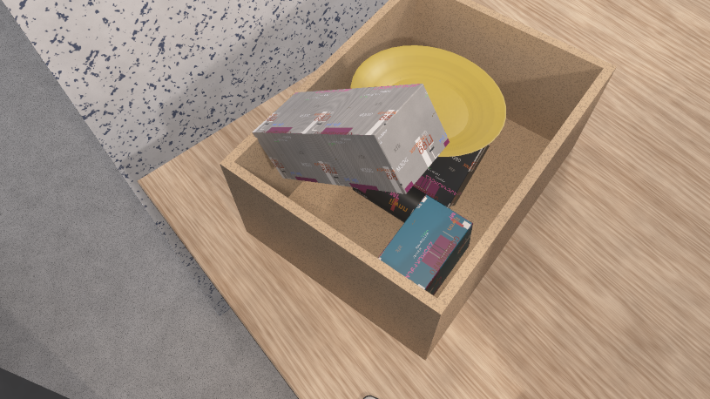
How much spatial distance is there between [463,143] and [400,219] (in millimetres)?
139

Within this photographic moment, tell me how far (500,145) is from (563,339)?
299 mm

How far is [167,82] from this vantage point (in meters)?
0.91

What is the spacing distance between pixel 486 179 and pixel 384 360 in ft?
1.00

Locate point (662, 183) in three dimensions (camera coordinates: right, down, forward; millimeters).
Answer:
(441, -23, 818)

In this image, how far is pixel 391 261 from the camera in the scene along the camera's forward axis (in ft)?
2.09

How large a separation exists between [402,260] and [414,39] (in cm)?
40.3

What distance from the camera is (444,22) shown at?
0.82 meters

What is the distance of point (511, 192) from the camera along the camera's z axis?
81.2cm

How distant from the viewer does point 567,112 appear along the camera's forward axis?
2.608ft

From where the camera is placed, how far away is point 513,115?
0.87 m

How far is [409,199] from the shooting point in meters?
0.75

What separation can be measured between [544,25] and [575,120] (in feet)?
1.27

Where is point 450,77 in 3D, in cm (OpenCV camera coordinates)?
(13.0, -16.6, 76.8)

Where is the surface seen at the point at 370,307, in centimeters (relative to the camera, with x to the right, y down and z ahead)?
(1.9, 13.1, 67.9)

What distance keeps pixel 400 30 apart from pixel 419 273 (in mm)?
387

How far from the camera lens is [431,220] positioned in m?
0.65

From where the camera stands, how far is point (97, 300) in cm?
166.0
